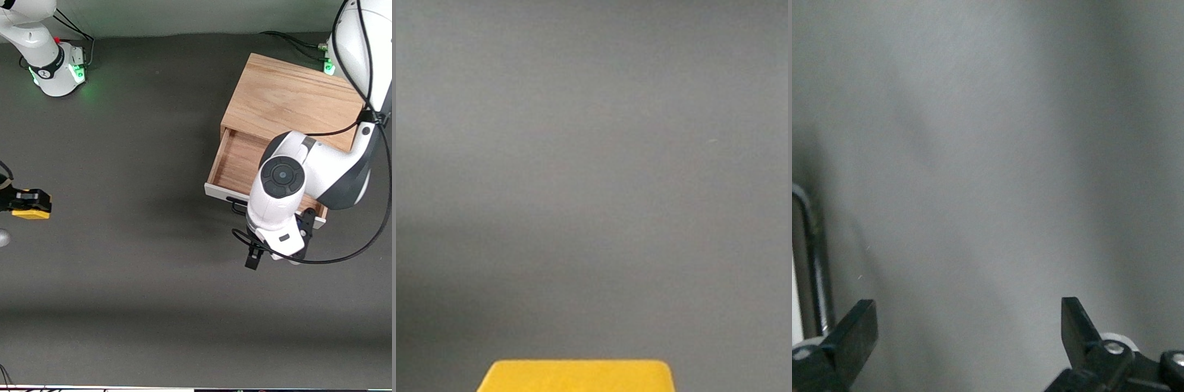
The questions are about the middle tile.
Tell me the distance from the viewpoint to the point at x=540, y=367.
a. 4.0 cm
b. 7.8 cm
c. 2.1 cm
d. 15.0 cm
d
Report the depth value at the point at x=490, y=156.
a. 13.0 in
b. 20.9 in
b
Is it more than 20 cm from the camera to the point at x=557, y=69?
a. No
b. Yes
b
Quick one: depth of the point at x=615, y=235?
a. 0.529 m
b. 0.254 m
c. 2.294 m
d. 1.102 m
a
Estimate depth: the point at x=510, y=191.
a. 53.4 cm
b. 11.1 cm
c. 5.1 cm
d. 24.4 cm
a
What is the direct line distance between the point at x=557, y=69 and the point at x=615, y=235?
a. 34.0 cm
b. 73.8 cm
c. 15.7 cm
c
